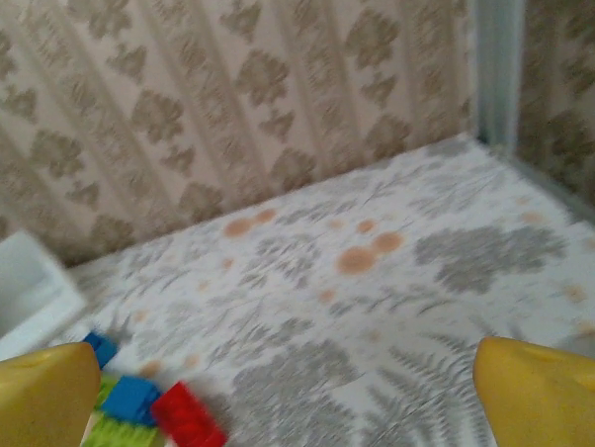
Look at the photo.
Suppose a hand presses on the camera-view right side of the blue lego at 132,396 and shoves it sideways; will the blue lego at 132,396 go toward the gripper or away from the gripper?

away from the gripper

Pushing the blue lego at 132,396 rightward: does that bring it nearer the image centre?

yes

